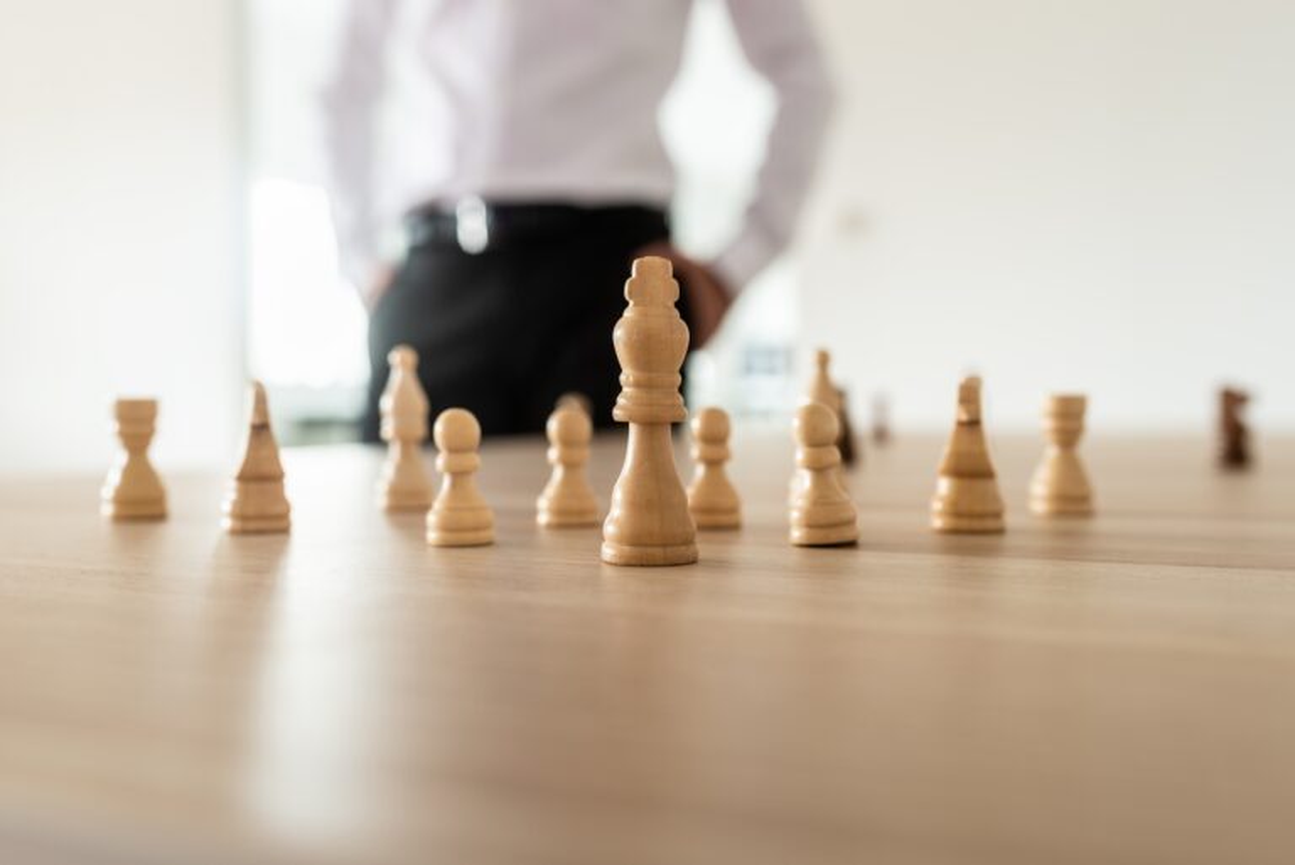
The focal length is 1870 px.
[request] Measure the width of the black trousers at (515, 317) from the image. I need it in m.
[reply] 0.43 metres.
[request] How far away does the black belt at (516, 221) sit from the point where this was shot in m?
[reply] 2.42 metres.
